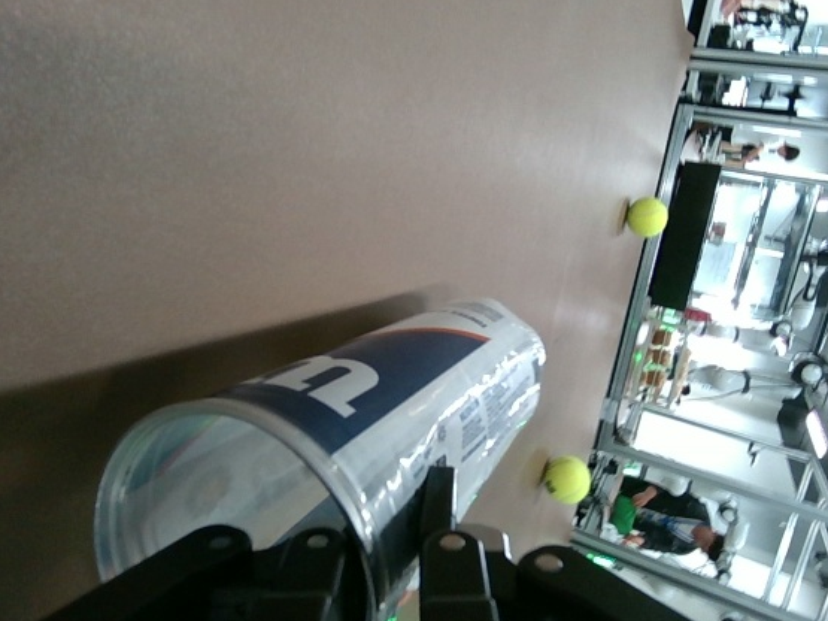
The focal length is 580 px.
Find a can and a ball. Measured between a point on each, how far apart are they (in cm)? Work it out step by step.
Can: at (333, 436), depth ≈ 12.9 cm
Ball: at (648, 214), depth ≈ 98.8 cm
Gap across the image ≈ 40.0 cm
Depth gap = 98.8 − 12.9 = 85.9 cm
Straight-line distance = √(gap across the image² + depth gap²) = √(40.0² + 85.9²) = 94.8 cm
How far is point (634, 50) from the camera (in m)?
0.698
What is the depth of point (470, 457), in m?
0.180
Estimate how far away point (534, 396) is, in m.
0.244
